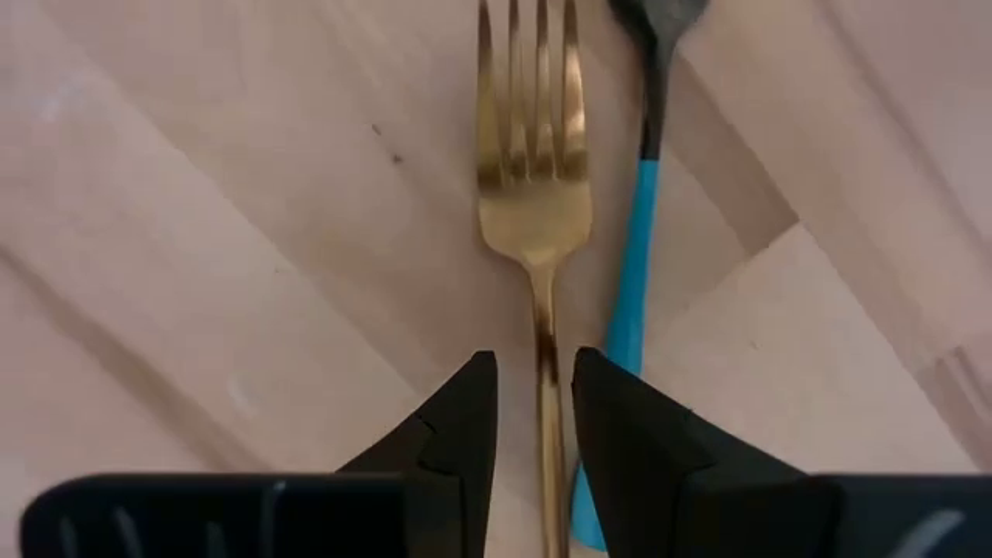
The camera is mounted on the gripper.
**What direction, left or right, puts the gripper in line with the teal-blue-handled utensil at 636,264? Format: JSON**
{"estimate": "right"}

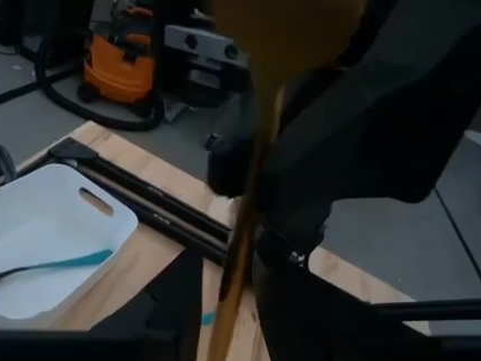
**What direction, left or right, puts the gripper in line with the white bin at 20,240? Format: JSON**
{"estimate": "left"}

